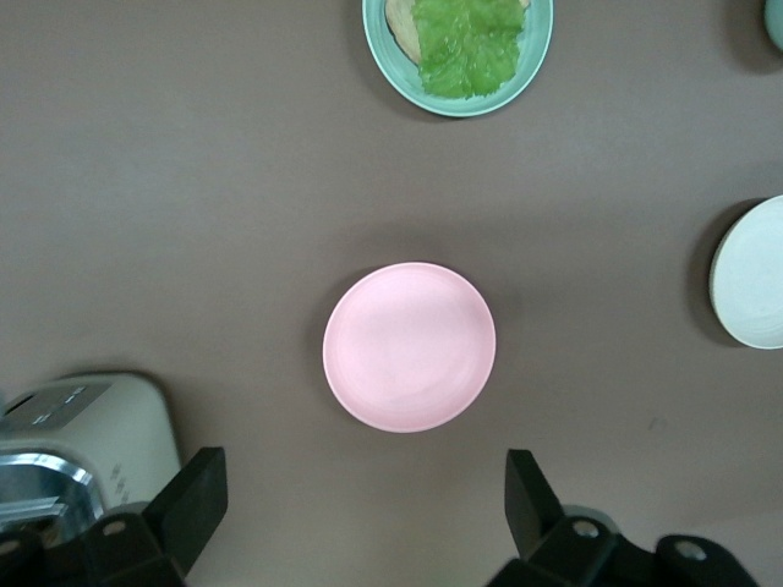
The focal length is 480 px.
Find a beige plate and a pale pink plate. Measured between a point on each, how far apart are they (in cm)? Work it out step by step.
Beige plate: pixel (753, 275), depth ≈ 59.3 cm
Pale pink plate: pixel (410, 347), depth ≈ 55.8 cm
Difference across the image ≈ 44.3 cm
Depth difference = 59.3 - 55.8 = 3.5 cm
Distance = √(difference across the image² + depth difference²) = √(44.3² + 3.5²) = 44.4 cm
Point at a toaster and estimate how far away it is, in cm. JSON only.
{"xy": [86, 416], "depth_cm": 41.0}
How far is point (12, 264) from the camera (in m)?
0.479
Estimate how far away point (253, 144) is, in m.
0.490
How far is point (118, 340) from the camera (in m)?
0.510
